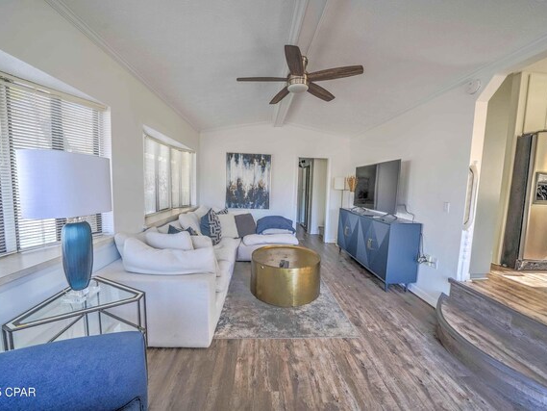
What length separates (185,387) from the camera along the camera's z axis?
152 centimetres

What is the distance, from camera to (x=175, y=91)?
9.78 ft

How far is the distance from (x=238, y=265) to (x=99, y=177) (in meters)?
2.76

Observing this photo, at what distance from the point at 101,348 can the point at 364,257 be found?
3339 mm

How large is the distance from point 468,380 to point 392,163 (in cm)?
248

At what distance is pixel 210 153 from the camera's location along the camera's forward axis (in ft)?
17.3

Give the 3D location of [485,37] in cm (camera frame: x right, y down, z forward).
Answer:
(169, -134, 180)

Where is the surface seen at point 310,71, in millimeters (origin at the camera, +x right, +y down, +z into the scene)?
(456, -1633, 2766)

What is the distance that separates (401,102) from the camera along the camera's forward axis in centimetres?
315

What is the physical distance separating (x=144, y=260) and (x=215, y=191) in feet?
11.9

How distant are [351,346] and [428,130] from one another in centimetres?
269

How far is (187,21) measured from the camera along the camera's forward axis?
177 cm

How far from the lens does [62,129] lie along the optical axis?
1806mm

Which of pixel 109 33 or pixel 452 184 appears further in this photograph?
pixel 452 184

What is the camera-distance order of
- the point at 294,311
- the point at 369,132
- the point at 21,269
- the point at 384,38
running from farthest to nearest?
the point at 369,132 > the point at 294,311 > the point at 384,38 > the point at 21,269

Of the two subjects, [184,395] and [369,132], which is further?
[369,132]

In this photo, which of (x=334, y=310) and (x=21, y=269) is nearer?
(x=21, y=269)

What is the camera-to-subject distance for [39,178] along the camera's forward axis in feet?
3.47

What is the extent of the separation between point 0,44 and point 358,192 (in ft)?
14.1

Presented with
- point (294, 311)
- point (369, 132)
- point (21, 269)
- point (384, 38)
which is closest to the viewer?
point (21, 269)

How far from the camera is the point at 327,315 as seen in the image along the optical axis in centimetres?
239

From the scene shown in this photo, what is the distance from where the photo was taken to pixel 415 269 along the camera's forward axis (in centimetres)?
295

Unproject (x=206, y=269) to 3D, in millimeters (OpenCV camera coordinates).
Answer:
(-565, 530, 1901)
